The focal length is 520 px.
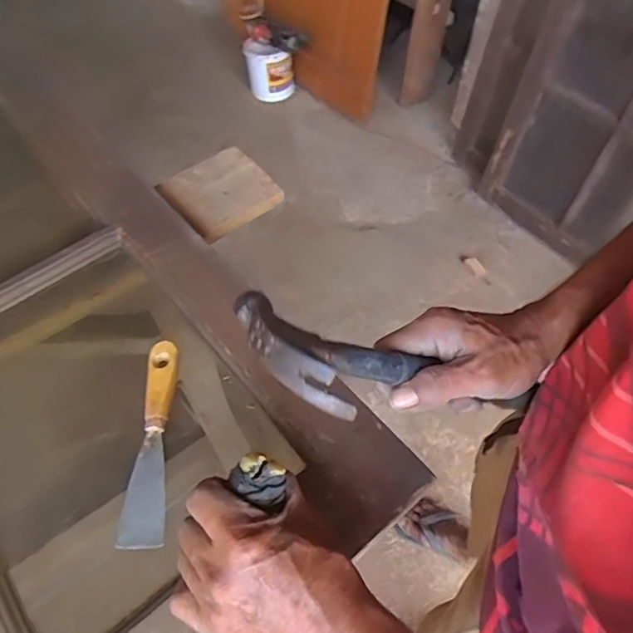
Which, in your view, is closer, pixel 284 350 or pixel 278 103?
pixel 284 350

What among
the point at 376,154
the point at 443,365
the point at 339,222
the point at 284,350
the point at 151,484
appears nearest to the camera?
the point at 284,350

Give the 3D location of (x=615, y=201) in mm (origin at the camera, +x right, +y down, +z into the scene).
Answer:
(841, -324, 1450)

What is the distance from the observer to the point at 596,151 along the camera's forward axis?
152.3 centimetres

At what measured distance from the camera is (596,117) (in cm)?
149.2

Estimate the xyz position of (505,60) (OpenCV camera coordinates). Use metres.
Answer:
(0.578, -0.784, 1.577)

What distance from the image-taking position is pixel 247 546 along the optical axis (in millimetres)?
296

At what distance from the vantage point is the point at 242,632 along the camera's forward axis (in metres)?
0.301

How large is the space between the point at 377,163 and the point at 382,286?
0.660 metres

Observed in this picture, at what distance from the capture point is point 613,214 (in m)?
1.469

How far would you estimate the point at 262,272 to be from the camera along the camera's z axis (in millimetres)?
1519

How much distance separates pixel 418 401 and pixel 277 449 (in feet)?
0.465

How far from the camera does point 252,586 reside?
11.55 inches

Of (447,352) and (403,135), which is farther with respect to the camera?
(403,135)

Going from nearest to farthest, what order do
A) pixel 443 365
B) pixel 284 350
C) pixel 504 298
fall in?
pixel 284 350
pixel 443 365
pixel 504 298

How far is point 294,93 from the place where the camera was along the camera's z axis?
2.178 m

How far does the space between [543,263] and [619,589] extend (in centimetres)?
142.1

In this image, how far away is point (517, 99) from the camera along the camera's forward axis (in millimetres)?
1523

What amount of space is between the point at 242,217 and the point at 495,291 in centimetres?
113.6

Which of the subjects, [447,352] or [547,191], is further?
[547,191]

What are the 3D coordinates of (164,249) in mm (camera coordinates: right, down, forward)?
(-160, -70, 542)

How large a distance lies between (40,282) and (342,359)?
0.362m

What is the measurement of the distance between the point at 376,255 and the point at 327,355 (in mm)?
1353
